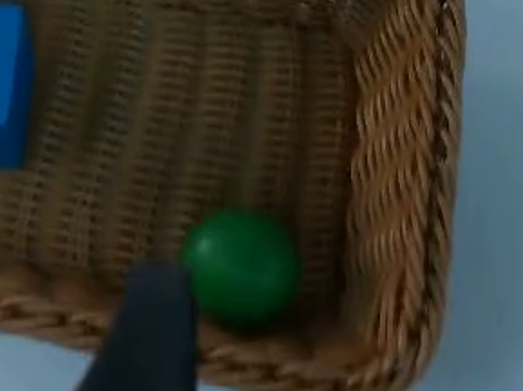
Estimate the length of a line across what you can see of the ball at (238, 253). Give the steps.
True size ≈ 4.3 cm
Edge pixels: (223, 210), (263, 324)
Size in the image = √((263 - 223)² + (324 - 210)²) = 121 px
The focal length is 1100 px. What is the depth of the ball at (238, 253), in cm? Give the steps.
Distance = focal length × true size / size in the image = 1100 × 4.3 / 121 = 39.1 cm
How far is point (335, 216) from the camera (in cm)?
44.0
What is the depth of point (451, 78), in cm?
41.0
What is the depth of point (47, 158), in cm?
45.0
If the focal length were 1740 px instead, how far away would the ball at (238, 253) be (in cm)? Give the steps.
Distance = focal length × true size / size in the image = 1740 × 4.3 / 121 = 61.8 cm
